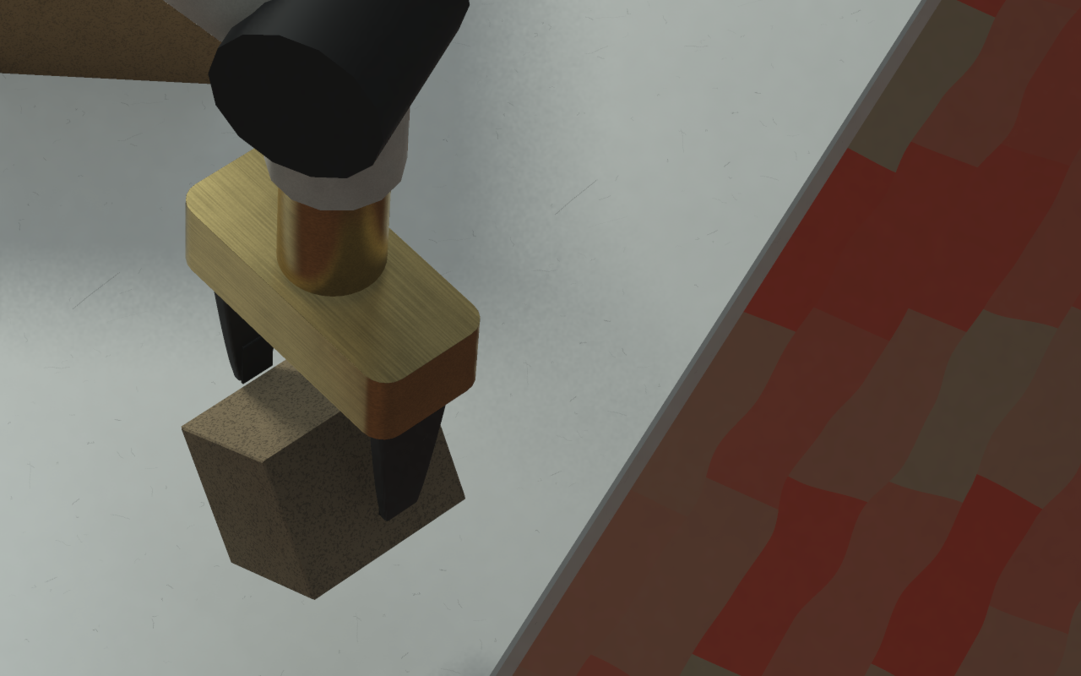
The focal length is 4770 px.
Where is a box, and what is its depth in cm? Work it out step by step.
Position in the image: (302, 484)
Opposite edges: (260, 376), (376, 557)
Size in pixels = √((376 − 260)² + (557 − 376)²) = 215 px
True size ≈ 9.5 cm
Depth = focal length × true size / size in pixels = 4770 × 9.5 / 215 = 210.8 cm
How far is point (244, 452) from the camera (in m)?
2.02
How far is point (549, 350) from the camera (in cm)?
225.9
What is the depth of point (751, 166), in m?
2.34
